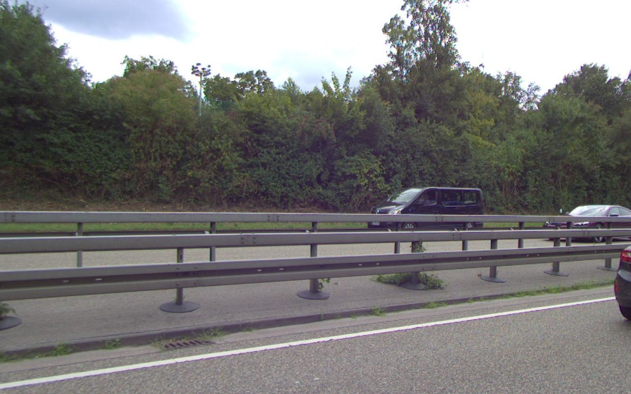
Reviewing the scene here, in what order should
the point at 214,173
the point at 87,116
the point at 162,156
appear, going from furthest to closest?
1. the point at 214,173
2. the point at 162,156
3. the point at 87,116

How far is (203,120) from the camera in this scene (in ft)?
79.1

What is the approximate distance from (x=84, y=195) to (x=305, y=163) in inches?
425

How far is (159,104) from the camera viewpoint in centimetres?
2239

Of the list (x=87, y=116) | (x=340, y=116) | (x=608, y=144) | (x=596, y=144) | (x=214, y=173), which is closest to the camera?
(x=87, y=116)

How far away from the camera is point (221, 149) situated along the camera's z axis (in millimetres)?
24048

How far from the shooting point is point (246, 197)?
24867mm

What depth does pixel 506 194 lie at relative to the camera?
34410 millimetres

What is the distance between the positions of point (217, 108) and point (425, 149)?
14735 millimetres

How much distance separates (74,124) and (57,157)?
1.55 metres

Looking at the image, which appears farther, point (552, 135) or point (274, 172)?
point (552, 135)

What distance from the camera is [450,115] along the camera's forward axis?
32.6m

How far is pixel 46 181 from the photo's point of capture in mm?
21742

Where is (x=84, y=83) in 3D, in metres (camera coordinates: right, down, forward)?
(-10.80, -5.13, 23.11)

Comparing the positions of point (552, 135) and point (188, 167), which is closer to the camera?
point (188, 167)

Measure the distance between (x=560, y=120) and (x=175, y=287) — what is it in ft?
123

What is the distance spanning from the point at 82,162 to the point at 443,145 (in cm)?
2111

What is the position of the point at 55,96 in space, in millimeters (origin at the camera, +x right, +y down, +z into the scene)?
(-10914, -4065, 20771)

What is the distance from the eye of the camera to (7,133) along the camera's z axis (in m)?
20.4

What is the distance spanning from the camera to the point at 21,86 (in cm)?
1933

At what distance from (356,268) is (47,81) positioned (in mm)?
18771

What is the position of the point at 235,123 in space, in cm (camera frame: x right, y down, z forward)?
(-410, -361, 2482)
